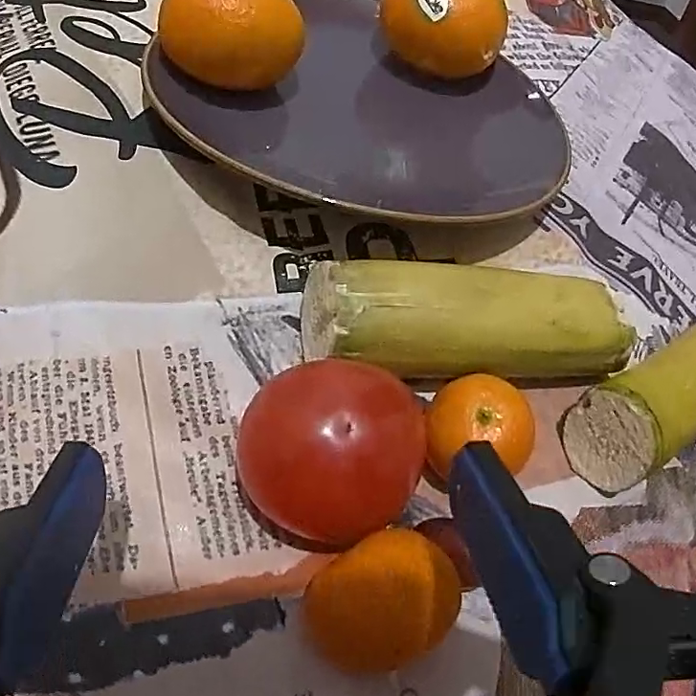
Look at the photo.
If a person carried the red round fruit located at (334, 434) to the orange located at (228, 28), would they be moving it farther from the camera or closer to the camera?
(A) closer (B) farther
(B)
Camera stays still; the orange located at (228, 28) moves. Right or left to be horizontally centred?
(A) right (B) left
(A)
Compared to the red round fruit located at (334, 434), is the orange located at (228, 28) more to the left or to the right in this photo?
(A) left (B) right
(A)
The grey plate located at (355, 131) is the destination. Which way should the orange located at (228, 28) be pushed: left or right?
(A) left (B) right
(B)
